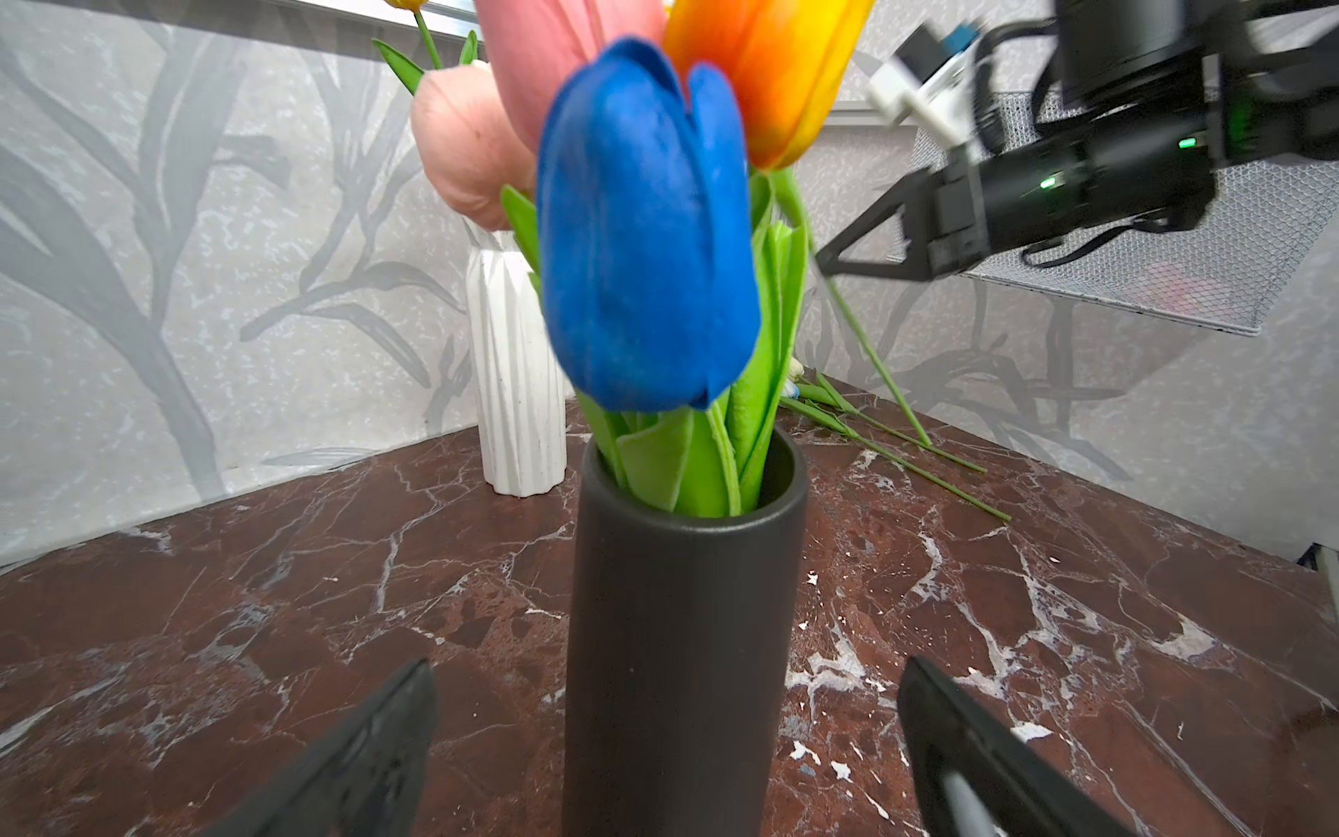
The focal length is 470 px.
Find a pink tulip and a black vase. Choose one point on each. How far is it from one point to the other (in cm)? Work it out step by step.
Pink tulip: pixel (476, 155), depth ≈ 12.7 cm
Black vase: pixel (681, 585), depth ≈ 11.8 cm
Difference in the image plane ≈ 12.0 cm
Depth difference = 12.7 - 11.8 = 0.9 cm
Total distance = √(difference in the image plane² + depth difference²) = √(12.0² + 0.9²) = 12.0 cm
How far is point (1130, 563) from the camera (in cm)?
44.7
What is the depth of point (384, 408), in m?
0.542
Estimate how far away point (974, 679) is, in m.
0.330
